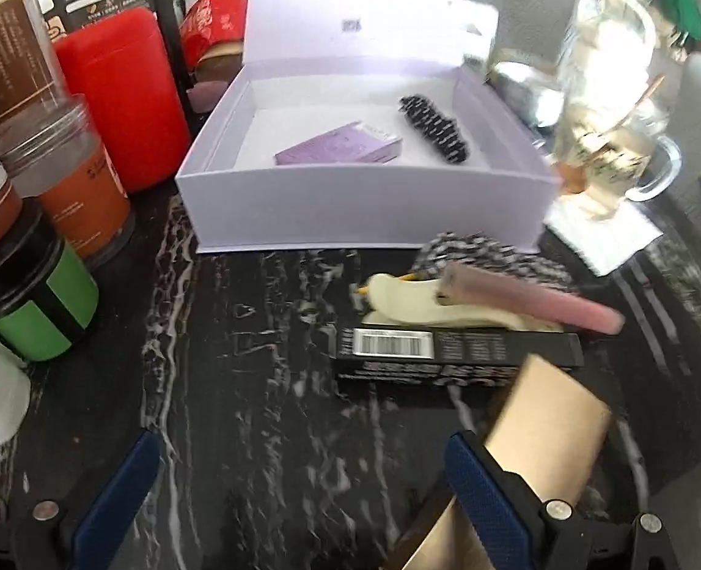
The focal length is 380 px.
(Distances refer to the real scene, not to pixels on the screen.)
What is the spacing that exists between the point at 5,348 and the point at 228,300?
14.4 centimetres

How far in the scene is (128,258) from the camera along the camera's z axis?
0.23 metres

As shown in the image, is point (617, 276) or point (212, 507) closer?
point (212, 507)

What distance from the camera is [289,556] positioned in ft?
0.39

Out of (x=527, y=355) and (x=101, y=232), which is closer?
(x=527, y=355)

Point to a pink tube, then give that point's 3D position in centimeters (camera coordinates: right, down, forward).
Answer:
(533, 300), at (8.4, 0.5, 15.8)

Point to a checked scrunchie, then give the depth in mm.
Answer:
[484,254], 174 mm

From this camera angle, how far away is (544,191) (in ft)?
0.64

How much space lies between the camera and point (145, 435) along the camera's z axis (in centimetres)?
9.0

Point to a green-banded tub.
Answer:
(38,303)

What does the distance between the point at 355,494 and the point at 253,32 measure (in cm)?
41.3

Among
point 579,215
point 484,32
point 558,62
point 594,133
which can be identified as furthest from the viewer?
point 558,62

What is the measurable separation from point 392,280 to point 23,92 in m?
0.24

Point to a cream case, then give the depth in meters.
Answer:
(411, 303), 0.163 meters

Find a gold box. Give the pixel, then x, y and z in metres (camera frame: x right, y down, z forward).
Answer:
(545, 438), at (0.074, 0.053, 0.116)

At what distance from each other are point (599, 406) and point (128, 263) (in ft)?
0.92

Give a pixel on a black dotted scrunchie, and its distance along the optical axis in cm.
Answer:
(435, 126), 29.8 cm

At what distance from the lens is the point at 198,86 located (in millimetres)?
354

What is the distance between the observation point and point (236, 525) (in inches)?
4.95

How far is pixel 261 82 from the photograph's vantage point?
1.115ft

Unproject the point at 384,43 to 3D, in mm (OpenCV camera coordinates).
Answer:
(43, -248, 327)

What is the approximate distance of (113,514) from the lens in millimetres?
63

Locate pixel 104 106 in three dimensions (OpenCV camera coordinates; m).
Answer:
(-0.170, -0.136, 0.207)
